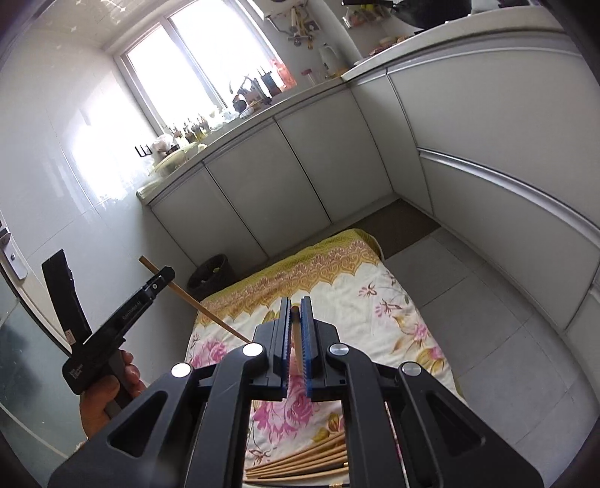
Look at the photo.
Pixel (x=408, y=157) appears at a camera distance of 0.82 m.
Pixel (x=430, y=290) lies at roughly 0.73 m from the camera.
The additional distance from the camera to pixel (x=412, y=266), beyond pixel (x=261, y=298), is 0.21 m.
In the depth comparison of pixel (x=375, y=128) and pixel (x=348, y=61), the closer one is pixel (x=375, y=128).
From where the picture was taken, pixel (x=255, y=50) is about 1.21 m away.
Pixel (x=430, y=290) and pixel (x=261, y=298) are 0.59 m apart.
